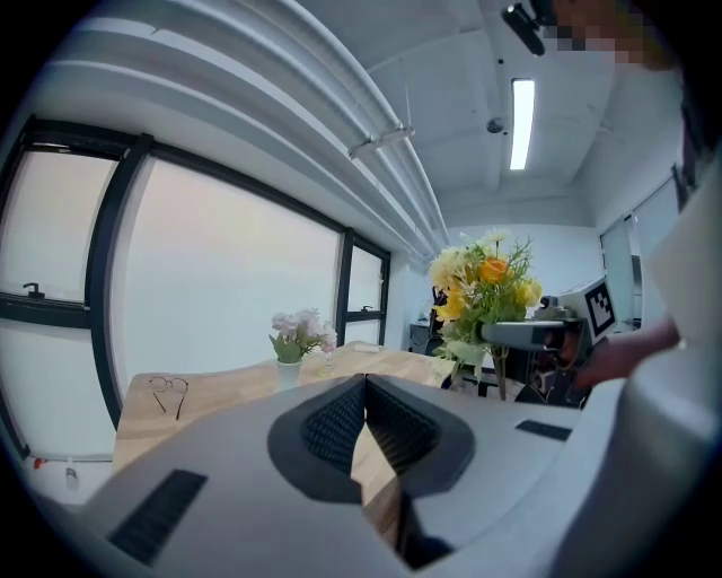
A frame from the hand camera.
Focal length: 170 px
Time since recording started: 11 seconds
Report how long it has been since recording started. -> 11 seconds
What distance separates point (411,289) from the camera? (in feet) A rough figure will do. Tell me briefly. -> The camera is separated from point (411,289) by 8ft.
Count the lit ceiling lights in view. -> There is one lit ceiling light.
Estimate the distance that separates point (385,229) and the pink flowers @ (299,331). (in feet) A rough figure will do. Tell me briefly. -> A straight line from point (385,229) to the pink flowers @ (299,331) would be 5ft long.
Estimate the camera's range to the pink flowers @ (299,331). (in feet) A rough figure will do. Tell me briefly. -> The pink flowers @ (299,331) sits 1ft from the camera.
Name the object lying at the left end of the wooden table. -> It is a pair of glasses.
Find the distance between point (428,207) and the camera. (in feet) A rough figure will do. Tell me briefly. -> Point (428,207) sits 5ft from the camera.
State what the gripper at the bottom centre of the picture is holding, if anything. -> The gripper at the bottom centre isn't holding anything.
